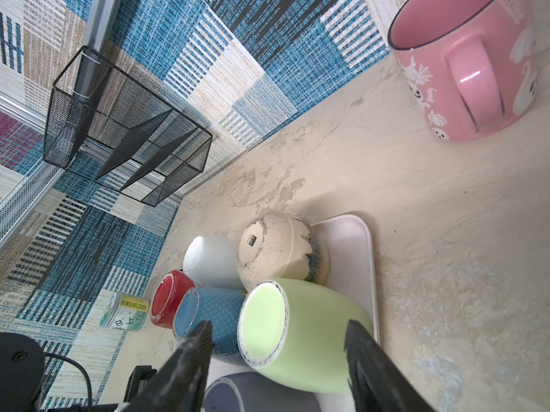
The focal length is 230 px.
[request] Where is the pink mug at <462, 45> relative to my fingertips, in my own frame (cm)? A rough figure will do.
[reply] right by 12, up by 11 and forward by 12
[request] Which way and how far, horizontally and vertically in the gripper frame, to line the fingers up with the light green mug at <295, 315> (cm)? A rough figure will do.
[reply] right by 1 and down by 5
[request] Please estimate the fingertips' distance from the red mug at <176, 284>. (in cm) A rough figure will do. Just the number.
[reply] 33
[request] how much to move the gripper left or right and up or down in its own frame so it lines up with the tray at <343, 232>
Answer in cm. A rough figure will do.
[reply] right by 8 and down by 7
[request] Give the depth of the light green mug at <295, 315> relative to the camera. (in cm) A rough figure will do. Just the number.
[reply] 16
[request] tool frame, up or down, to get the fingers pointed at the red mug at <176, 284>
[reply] down
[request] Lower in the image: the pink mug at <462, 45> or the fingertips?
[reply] the fingertips
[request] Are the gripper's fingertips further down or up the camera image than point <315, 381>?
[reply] up
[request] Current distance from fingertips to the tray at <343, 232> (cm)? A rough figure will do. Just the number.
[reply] 21
